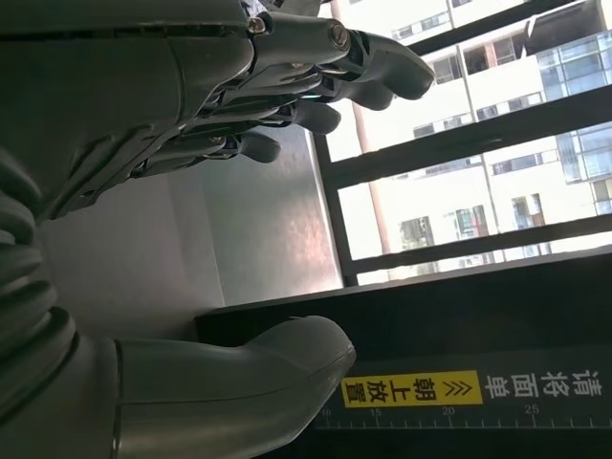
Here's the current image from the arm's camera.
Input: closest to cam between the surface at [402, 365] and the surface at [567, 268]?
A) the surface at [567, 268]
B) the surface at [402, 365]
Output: A
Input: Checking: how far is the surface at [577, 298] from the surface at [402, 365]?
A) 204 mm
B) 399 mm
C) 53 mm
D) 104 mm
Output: D
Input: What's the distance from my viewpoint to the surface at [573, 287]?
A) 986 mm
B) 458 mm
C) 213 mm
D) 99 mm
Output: C
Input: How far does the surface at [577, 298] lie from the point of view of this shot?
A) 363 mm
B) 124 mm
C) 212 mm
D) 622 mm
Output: C
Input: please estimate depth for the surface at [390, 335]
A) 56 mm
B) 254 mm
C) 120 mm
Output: B
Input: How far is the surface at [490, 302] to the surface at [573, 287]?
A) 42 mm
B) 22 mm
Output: A
